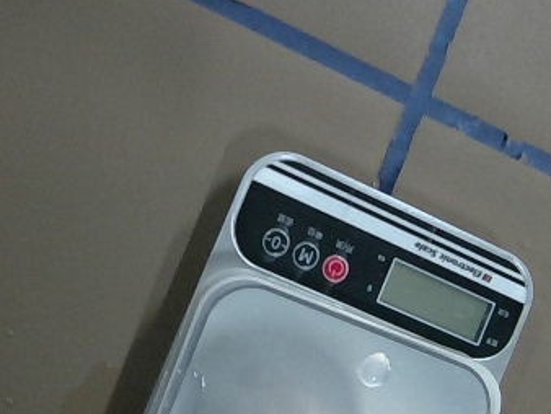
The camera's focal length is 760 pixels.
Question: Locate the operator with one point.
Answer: No operator in view, so I can't say.

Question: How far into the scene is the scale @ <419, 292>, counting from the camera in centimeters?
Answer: 37.2 centimetres

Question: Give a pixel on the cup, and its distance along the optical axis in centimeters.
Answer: I can't see the cup here.

